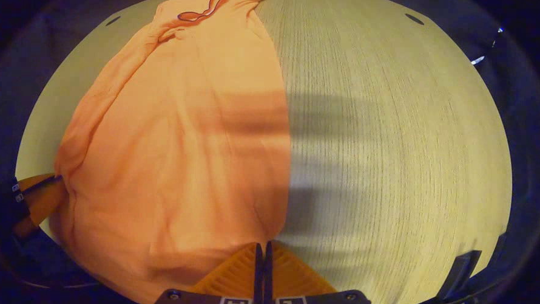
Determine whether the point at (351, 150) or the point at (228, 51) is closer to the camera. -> the point at (351, 150)
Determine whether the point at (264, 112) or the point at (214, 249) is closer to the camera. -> the point at (214, 249)
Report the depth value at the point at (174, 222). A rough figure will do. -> 13 cm
